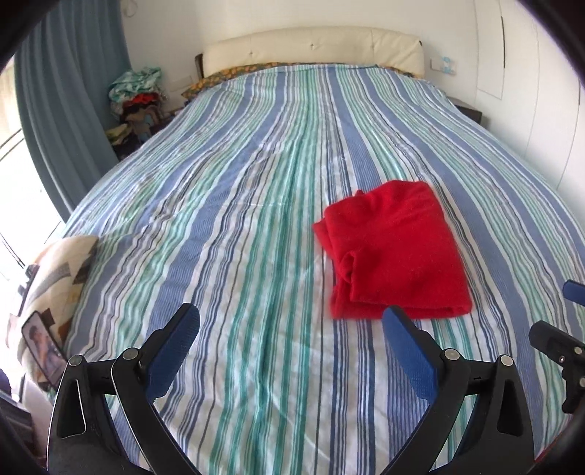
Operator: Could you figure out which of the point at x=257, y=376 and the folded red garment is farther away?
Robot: Looks like the folded red garment.
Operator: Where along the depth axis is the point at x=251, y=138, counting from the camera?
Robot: I'd estimate 70.7 cm.
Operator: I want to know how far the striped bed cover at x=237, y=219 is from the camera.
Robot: I'd estimate 39.1 cm.
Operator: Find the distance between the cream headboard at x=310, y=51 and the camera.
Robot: Its depth is about 110.3 cm.
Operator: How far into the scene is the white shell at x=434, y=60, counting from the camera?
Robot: I can't spot any white shell.
